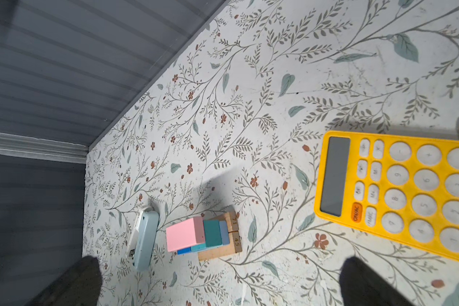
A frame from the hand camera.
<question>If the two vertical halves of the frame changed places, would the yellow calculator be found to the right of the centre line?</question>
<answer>no</answer>
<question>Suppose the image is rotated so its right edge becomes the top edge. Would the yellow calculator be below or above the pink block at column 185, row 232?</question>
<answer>above</answer>
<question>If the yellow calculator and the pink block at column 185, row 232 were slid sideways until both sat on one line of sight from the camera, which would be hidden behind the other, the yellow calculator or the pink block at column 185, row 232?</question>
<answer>the pink block</answer>
